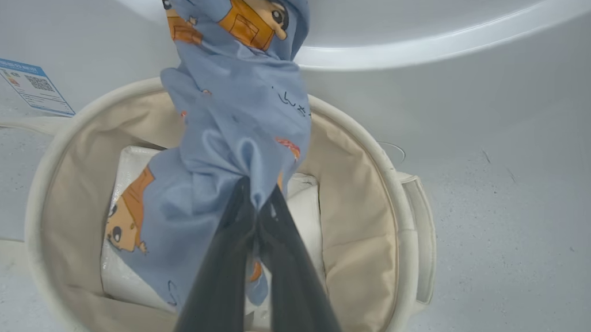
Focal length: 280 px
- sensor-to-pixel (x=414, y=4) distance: 0.22 m.
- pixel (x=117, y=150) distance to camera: 0.29 m.
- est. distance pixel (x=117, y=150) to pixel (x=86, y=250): 0.10 m.
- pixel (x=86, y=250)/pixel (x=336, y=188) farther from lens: Pixel (x=336, y=188).
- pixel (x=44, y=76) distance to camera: 0.30 m.
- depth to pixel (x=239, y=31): 0.18 m.
